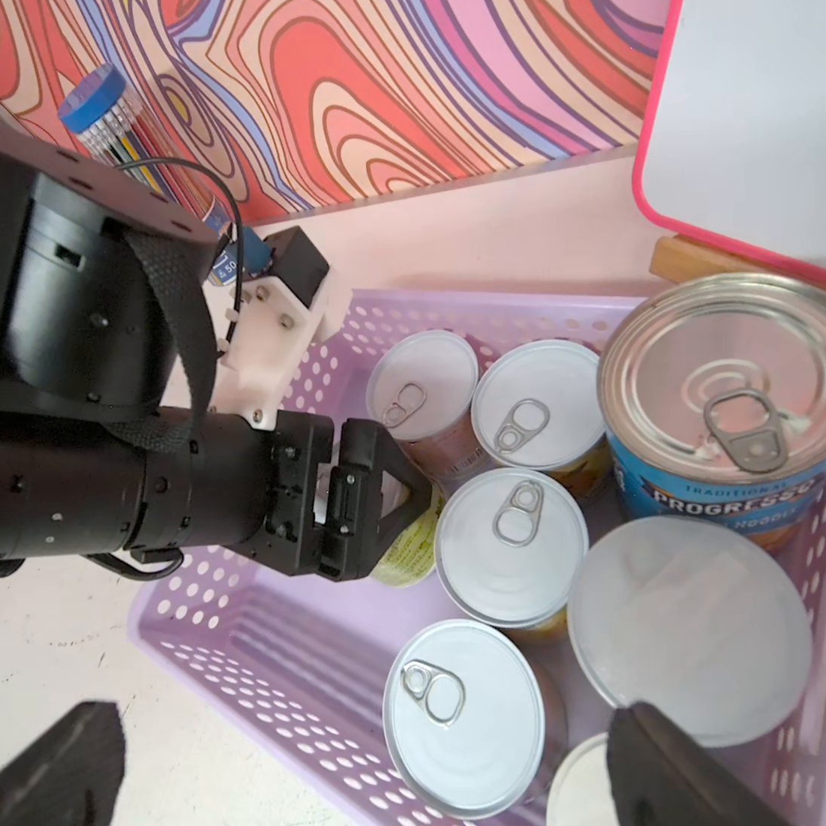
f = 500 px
**Question:** Is the bigger blue-label can at pixel [737, 402] further left than the gripper is? Reply YES or NO.
**Answer:** NO.

**Question:** From the end effector's own viewpoint, up or down to point at the bigger blue-label can at pixel [737, 402]?
**Answer:** up

**Question:** Could you estimate how far the bigger blue-label can at pixel [737, 402] is from the camera? Measure in cm. Round it.
**Answer:** 19

